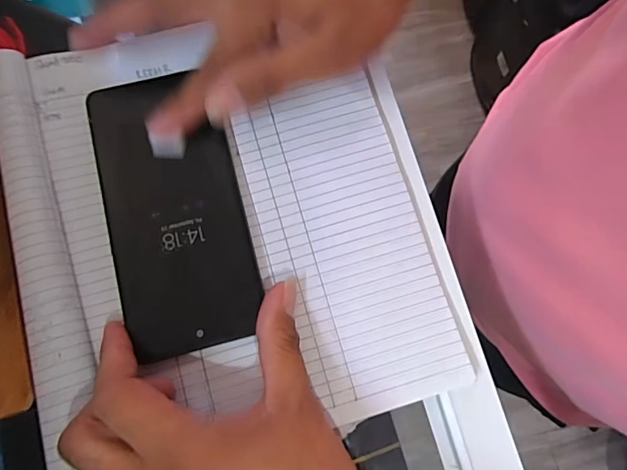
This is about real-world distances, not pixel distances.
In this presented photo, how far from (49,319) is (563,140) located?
0.28m

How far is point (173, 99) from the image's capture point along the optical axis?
0.25 m

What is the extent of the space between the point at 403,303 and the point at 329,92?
0.430 ft

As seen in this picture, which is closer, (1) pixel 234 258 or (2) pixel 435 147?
(1) pixel 234 258

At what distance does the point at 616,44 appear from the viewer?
0.673 feet

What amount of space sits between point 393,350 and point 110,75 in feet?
0.75

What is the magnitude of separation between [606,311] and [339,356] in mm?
133

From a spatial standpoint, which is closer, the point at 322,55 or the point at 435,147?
the point at 322,55

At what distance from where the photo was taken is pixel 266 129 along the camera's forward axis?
0.27m

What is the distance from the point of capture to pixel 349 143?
0.27 m

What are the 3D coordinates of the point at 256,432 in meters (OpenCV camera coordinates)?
(-0.024, 0.084, 0.192)

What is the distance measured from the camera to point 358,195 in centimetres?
26.0

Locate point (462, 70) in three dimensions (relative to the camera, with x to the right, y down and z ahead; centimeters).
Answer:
(46.9, -52.1, 143.6)

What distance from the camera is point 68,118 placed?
26.4 centimetres

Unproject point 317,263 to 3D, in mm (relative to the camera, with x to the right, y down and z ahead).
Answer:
(2, 16, 252)

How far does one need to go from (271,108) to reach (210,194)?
0.207 feet

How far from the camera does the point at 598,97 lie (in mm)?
209

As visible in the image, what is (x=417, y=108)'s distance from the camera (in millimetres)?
1396

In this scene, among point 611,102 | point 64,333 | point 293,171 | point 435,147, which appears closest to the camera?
point 611,102

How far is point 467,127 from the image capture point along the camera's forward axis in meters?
1.40

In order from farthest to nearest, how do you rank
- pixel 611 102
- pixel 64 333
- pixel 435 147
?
pixel 435 147 → pixel 64 333 → pixel 611 102

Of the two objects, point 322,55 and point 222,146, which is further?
point 222,146
